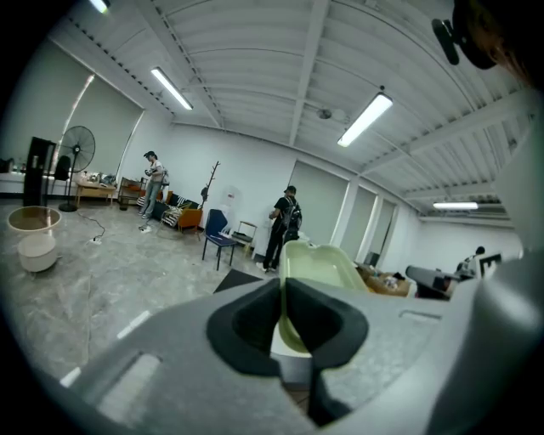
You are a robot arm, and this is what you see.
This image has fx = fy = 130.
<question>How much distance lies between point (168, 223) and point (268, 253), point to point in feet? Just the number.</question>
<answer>7</answer>
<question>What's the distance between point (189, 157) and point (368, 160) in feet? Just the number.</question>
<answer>14</answer>
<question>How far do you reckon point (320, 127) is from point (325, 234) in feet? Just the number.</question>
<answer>8</answer>
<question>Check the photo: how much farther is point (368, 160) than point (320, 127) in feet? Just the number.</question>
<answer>1</answer>
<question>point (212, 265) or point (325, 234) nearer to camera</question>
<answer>point (212, 265)</answer>
